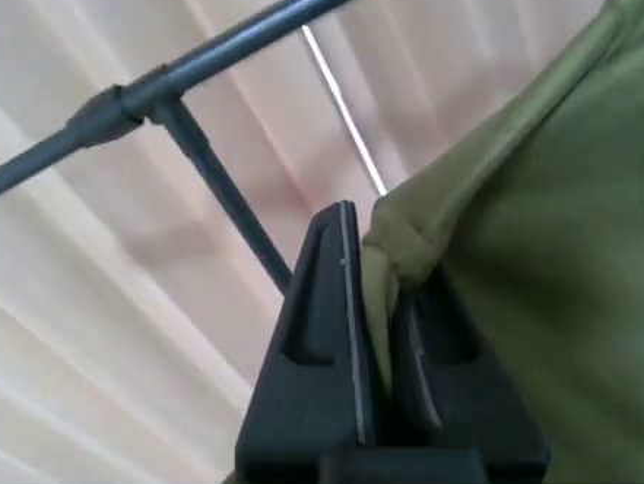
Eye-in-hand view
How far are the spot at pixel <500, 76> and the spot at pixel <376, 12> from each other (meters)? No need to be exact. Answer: 0.17m
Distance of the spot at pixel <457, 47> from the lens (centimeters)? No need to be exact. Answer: 55cm
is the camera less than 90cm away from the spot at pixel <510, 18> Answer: Yes
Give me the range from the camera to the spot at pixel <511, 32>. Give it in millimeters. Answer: 540mm
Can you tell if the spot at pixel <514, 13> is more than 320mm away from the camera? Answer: Yes
